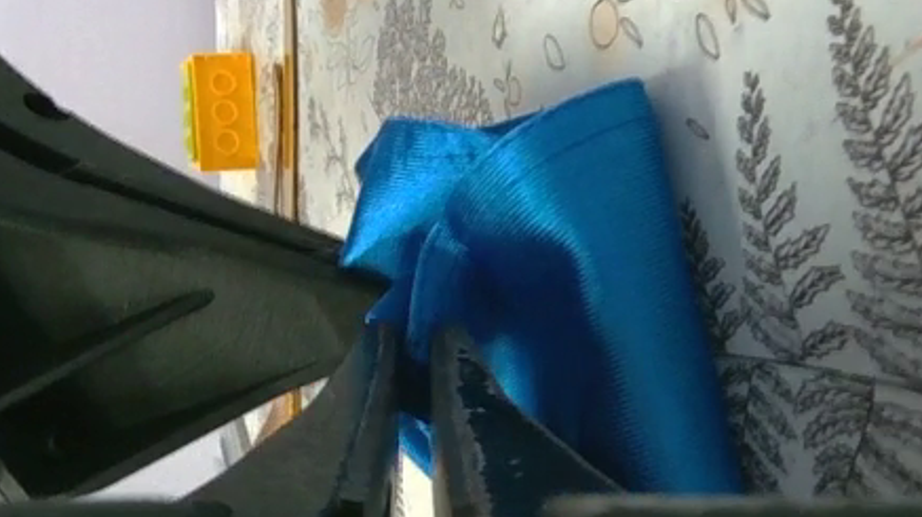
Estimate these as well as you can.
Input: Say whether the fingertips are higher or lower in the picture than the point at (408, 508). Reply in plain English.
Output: In the picture, the fingertips appear higher than the point at (408, 508).
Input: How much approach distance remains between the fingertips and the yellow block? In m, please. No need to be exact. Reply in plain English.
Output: The along-axis distance from the fingertips to the yellow block works out to 0.30 meters.
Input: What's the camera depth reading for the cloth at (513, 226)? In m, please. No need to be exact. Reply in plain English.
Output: From where the picture was taken, the cloth at (513, 226) is about 0.13 meters away.
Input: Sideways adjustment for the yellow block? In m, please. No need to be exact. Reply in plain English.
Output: The side-to-side move that centers the gripper on the yellow block is 0.11 meters left.
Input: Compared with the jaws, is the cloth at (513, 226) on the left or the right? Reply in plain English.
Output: The cloth at (513, 226) is positioned to the gripper's right.
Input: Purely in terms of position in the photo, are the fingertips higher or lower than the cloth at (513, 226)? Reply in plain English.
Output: The fingertips are lower in the photo.
